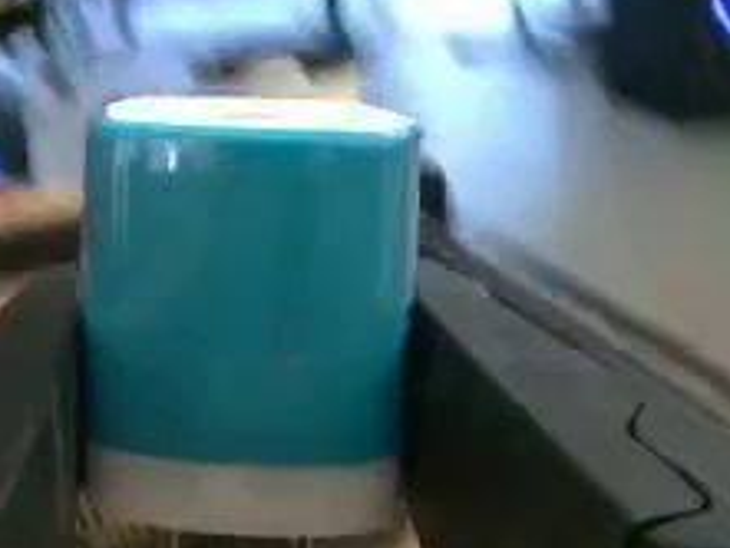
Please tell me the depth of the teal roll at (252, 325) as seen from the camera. 3.5 inches
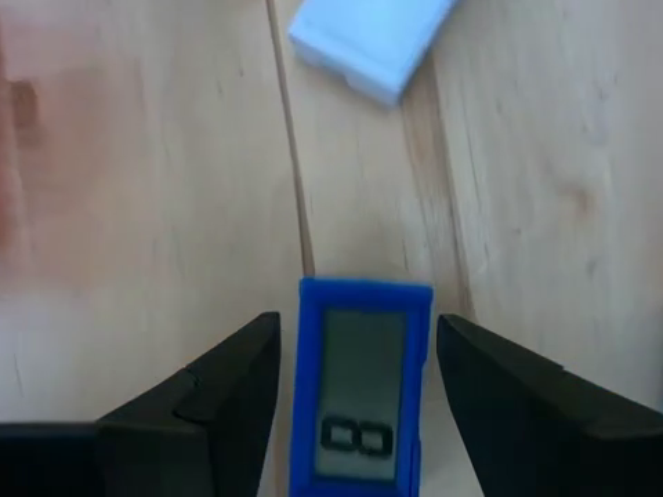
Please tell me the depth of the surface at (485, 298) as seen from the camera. 6.0 inches
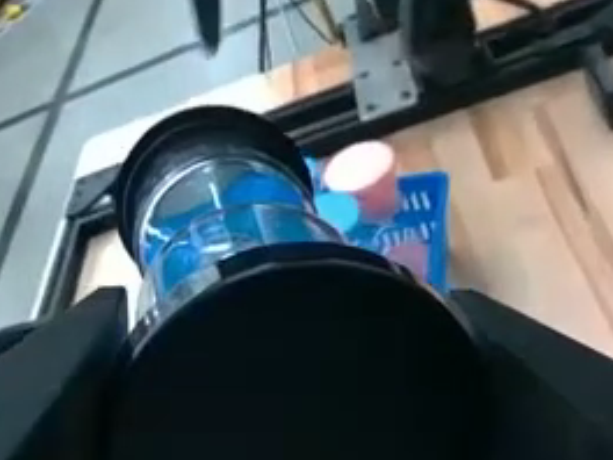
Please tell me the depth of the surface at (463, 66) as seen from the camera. 24.8 inches
